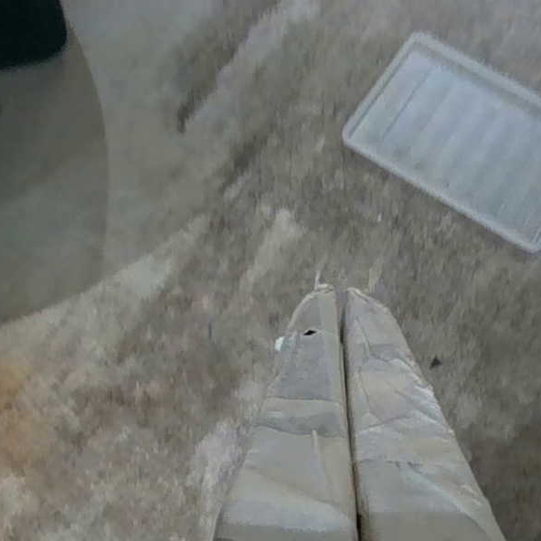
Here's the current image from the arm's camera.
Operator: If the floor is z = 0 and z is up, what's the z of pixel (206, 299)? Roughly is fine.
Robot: About 0 millimetres.
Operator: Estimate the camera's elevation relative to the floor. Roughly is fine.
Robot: About 639 millimetres.
